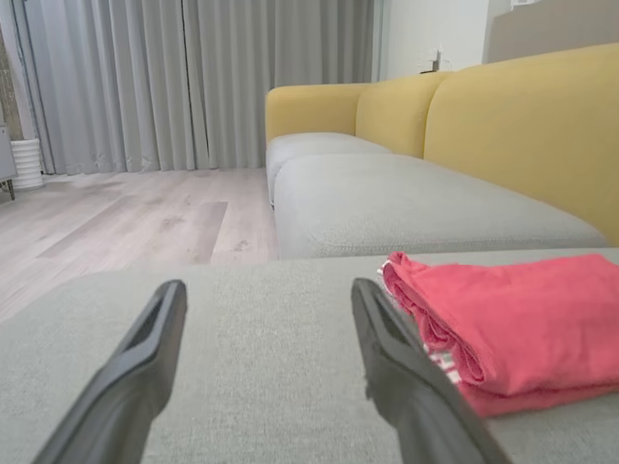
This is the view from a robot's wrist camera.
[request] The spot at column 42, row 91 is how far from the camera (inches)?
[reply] 129.8 in.
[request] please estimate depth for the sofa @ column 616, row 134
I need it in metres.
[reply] 0.816 m.
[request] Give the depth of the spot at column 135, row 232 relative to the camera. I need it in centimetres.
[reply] 188.0 cm.
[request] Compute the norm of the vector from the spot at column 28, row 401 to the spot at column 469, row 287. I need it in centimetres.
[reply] 34.3 cm.
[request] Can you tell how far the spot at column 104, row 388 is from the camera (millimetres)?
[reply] 64 mm.
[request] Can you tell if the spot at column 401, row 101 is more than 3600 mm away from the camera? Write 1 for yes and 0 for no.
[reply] 0
